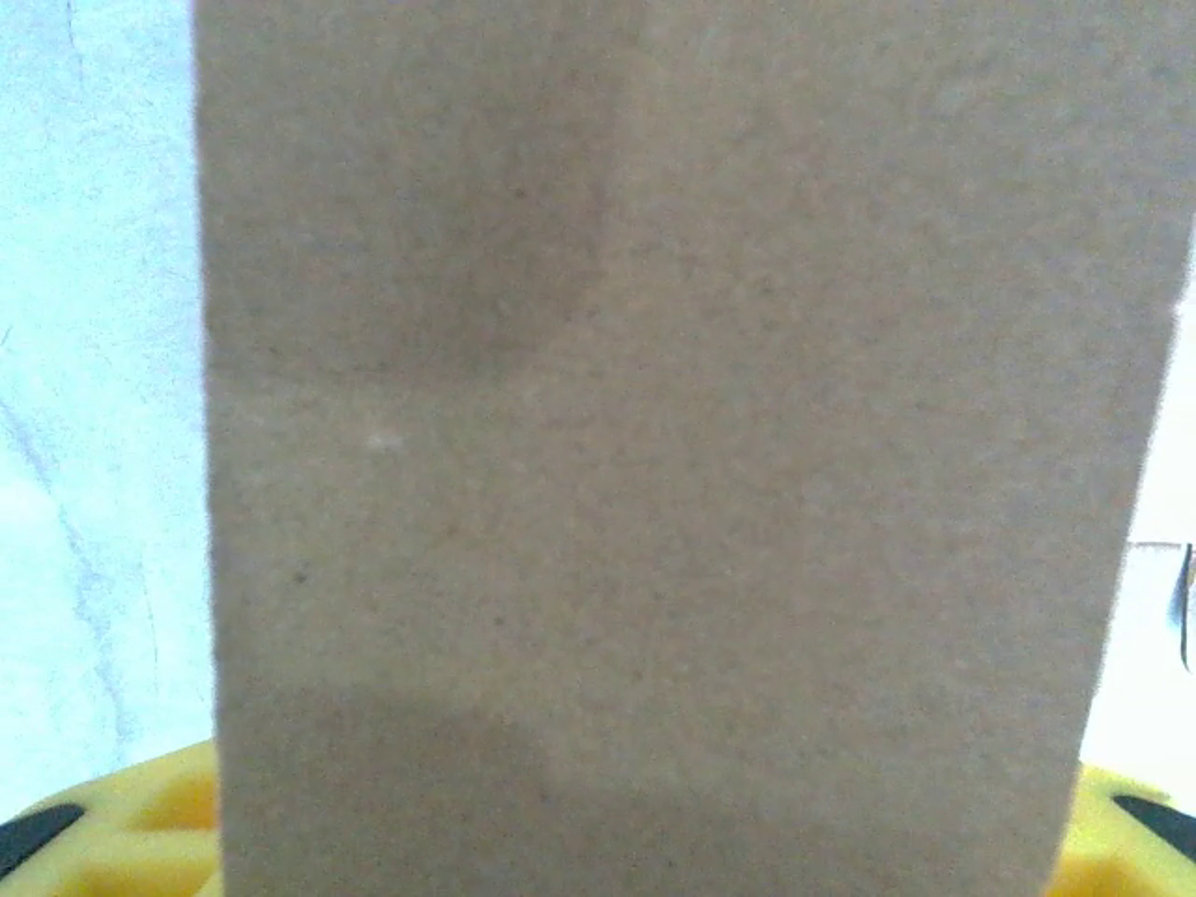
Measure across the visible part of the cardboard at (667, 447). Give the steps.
Physical size ≈ 5.3 cm
Edge pixels: (212, 447), (1142, 447)
Size in pixels = 1142 - 212 = 930 px
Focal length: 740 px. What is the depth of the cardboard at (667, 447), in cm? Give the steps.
Depth = focal length · physical size / size in pixels = 740 · 5.3 / 930 = 4.2 cm
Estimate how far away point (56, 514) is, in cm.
18.7
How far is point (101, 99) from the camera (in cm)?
16.7
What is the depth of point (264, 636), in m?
0.045
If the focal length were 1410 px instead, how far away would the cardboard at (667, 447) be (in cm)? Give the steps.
Depth = focal length · physical size / size in pixels = 1410 · 5.3 / 930 = 8.0 cm
